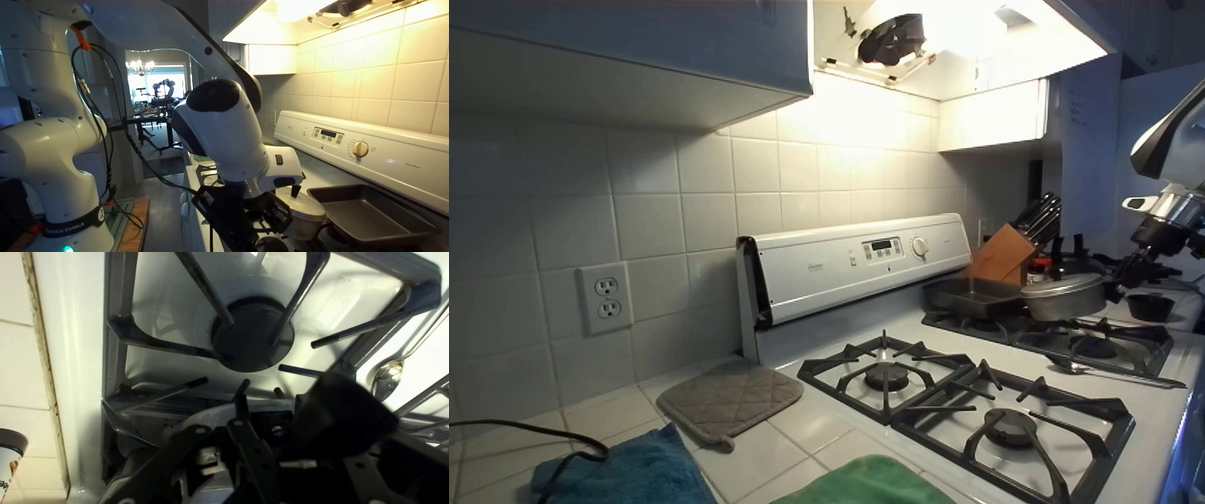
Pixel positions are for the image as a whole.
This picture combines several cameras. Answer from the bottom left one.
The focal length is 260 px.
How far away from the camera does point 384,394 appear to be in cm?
31.0

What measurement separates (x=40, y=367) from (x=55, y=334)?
45mm

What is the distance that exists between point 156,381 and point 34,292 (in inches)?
5.37

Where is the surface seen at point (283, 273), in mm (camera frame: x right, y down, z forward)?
(49, -92, 222)

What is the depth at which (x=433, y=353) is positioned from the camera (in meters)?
0.286

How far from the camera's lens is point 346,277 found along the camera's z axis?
231mm

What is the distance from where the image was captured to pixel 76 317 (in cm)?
20.5

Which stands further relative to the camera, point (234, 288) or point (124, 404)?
point (124, 404)

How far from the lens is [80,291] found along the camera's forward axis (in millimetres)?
190

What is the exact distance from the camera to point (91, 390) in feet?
0.885

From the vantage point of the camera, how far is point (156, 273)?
7.81 inches

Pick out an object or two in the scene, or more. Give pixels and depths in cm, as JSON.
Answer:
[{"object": "spoon", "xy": [387, 376], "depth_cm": 29.7}]

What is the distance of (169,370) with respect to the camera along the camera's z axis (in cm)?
28.1

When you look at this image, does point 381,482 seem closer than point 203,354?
Yes

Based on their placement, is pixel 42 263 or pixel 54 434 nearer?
pixel 42 263

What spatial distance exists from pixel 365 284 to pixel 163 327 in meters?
0.190

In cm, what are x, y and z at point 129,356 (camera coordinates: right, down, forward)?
(-9.6, -2.4, 25.3)

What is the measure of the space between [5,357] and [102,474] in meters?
0.262
